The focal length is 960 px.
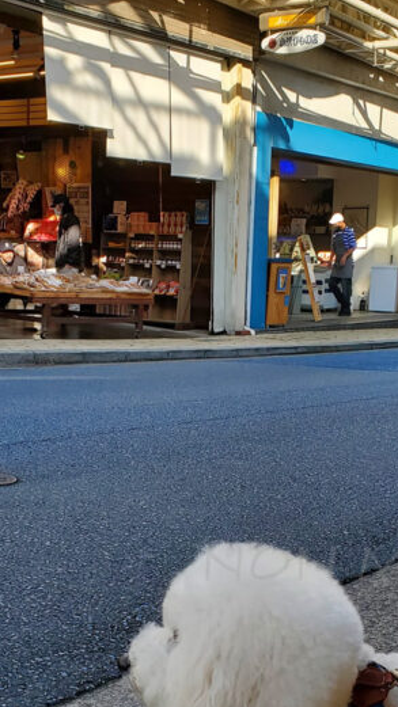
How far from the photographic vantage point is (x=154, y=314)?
1886 centimetres

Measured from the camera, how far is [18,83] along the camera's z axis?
67.4 feet

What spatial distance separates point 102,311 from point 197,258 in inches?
131

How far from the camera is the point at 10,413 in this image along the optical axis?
8.46m

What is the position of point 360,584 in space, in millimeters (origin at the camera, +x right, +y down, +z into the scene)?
(708, 1011, 4102)

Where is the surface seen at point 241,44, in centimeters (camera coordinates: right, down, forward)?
(77, -533, 1760)

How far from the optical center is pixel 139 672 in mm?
1656

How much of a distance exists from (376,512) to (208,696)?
401cm

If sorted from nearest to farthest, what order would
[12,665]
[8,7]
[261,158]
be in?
[12,665], [8,7], [261,158]

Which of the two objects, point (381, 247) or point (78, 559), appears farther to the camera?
point (381, 247)

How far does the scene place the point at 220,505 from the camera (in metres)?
5.43

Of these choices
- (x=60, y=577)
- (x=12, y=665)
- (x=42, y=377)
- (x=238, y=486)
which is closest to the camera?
(x=12, y=665)

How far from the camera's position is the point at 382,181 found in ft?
81.2

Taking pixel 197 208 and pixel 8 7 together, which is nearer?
pixel 8 7

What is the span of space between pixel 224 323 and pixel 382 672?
16044 millimetres

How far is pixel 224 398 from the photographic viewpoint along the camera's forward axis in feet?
31.9

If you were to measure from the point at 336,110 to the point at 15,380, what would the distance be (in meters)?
11.8

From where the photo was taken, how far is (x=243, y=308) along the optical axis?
58.2 ft

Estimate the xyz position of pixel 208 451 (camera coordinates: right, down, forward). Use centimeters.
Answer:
(7, 71, 699)

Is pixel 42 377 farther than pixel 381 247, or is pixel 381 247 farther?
pixel 381 247

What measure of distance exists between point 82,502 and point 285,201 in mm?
20655

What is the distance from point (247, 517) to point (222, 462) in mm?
1465

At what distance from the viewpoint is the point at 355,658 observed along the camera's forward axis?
1.63 meters
